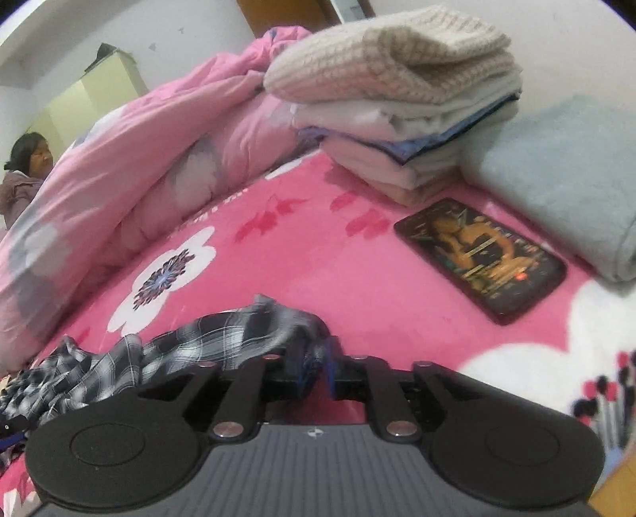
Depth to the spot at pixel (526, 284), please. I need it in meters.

0.163 m

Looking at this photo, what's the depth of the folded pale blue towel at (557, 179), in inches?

6.7 in

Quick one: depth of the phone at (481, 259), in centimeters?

19.8 cm

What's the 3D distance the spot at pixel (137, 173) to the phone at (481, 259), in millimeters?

619 mm

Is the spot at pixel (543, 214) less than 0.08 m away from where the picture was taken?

no

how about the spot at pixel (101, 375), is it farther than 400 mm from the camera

no

